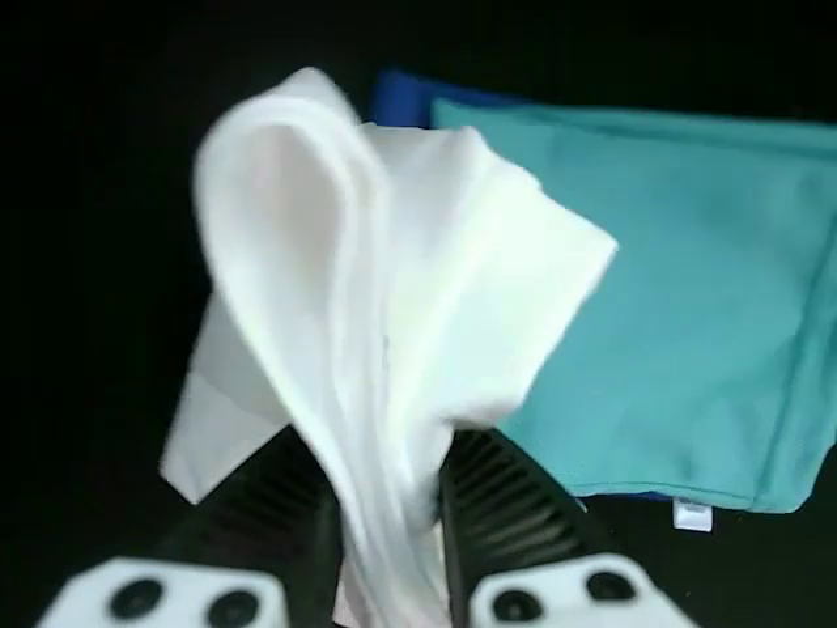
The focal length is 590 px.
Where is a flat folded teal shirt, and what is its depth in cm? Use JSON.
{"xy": [680, 289], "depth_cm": 24.5}
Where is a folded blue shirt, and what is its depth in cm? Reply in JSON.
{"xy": [399, 96], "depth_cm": 22.6}
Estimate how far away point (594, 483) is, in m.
0.248
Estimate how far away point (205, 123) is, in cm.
22.5
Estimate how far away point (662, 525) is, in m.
0.262
